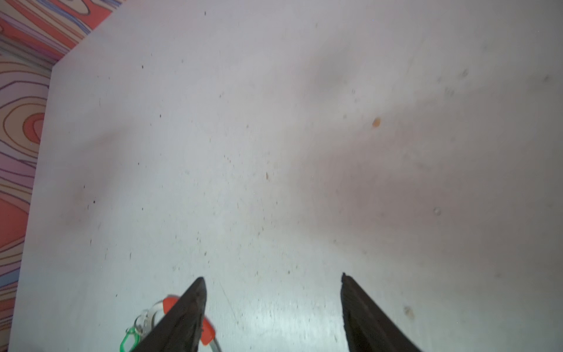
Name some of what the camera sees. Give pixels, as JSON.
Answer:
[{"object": "red curved segment", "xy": [169, 303]}]

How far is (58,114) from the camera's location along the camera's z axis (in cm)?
51.3

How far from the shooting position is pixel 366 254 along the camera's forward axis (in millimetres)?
158

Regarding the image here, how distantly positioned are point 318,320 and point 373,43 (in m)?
0.234

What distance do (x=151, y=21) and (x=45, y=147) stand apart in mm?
450

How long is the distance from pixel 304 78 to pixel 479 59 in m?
0.133

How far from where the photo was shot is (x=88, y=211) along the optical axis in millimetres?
366

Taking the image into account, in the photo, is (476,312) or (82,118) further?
(82,118)

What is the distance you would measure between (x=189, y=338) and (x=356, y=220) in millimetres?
138

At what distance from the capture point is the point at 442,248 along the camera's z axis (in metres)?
0.138

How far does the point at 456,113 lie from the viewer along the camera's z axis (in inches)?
5.72

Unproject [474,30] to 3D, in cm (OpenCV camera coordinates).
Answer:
(15.3, -10.2, 14.8)

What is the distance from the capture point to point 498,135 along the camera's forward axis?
13.4cm

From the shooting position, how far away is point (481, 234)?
13.1 centimetres

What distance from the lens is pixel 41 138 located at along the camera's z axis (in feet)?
1.790

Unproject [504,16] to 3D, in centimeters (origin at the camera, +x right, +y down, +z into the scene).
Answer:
(16.8, -10.6, 14.1)

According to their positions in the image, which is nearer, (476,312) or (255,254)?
(476,312)

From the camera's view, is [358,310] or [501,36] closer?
[358,310]
